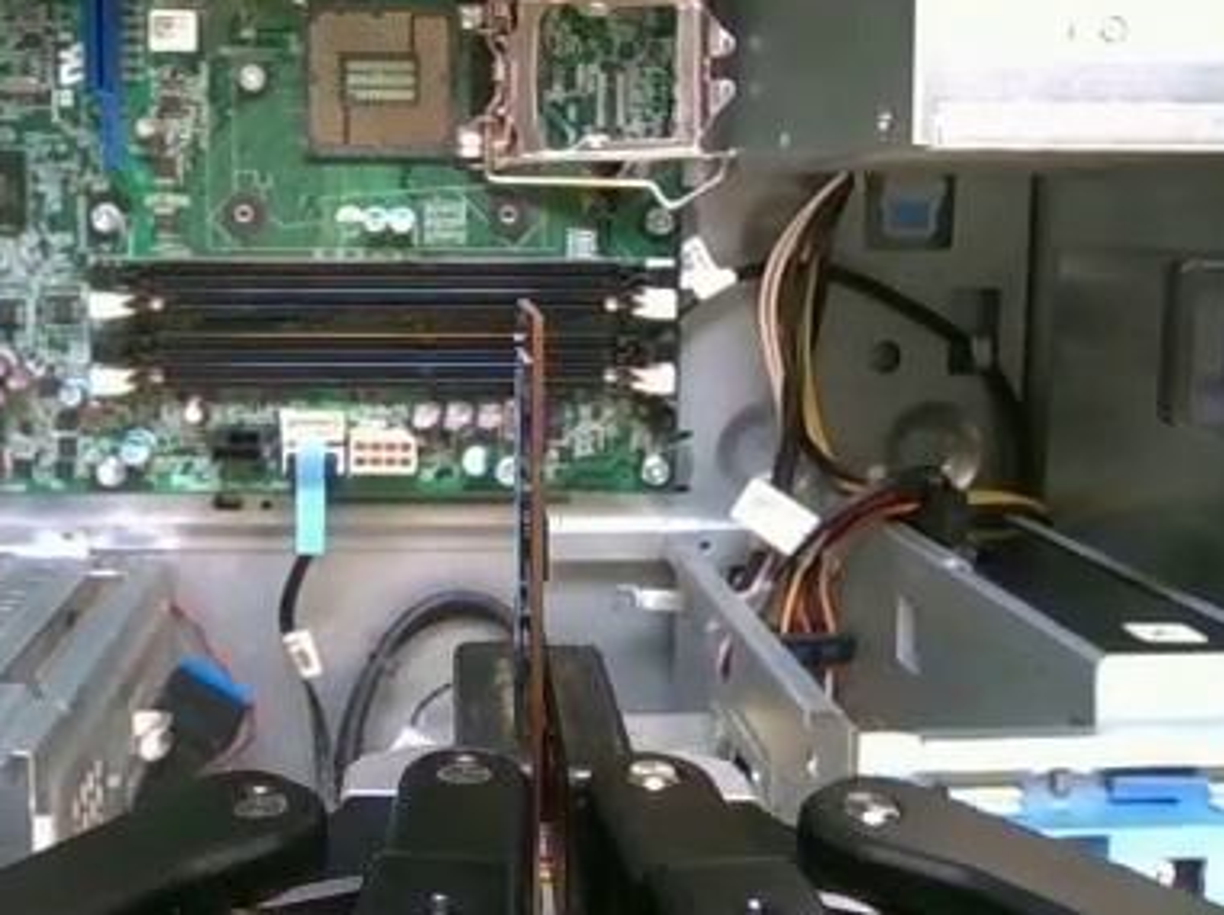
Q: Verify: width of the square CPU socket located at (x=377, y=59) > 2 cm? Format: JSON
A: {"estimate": true}
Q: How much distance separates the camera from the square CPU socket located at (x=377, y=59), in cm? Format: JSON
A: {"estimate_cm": 36}
